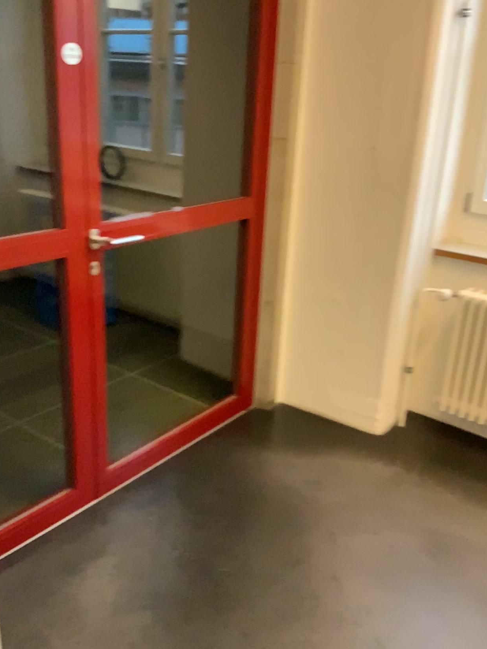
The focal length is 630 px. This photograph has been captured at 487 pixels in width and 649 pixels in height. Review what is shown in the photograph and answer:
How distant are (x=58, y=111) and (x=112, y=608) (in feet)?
5.10

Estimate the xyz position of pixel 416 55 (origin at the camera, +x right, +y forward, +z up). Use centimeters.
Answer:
(68, 247, 106)

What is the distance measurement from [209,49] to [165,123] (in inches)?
30.0

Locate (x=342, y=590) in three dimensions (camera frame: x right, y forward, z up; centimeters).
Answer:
(33, 212, -88)

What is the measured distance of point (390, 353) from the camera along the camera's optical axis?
2.96 meters

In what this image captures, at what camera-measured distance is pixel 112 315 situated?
422 centimetres

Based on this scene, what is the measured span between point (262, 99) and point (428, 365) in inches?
57.2

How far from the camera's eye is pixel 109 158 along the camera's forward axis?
159 inches

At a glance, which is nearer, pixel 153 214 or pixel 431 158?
pixel 153 214

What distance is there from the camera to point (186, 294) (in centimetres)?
368

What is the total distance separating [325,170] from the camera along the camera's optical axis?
2.83m

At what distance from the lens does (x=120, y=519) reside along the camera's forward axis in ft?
7.86

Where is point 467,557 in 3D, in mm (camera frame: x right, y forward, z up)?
(807, 2308, -843)

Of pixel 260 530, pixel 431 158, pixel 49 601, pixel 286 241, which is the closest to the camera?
pixel 49 601

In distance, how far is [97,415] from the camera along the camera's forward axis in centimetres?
237

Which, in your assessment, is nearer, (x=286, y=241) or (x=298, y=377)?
(x=286, y=241)

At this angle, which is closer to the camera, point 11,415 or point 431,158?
point 431,158

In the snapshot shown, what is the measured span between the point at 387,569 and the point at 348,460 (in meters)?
0.69

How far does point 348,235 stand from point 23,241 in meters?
1.48

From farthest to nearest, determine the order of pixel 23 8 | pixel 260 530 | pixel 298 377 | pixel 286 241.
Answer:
1. pixel 23 8
2. pixel 298 377
3. pixel 286 241
4. pixel 260 530

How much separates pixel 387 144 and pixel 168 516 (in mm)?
1745

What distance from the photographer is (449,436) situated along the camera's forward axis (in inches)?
123

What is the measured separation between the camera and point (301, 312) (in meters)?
3.11
